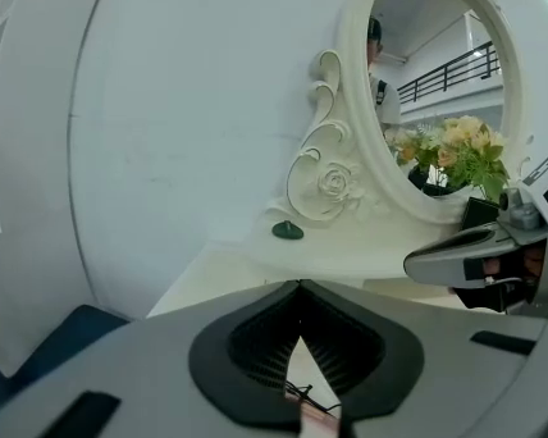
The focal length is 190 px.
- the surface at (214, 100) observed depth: 345 mm
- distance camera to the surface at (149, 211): 444 mm
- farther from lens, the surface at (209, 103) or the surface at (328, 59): The surface at (209, 103)
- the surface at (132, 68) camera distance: 324 mm
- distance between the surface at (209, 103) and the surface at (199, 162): 127 mm
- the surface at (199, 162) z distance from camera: 392 mm
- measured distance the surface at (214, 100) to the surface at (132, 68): 247 mm
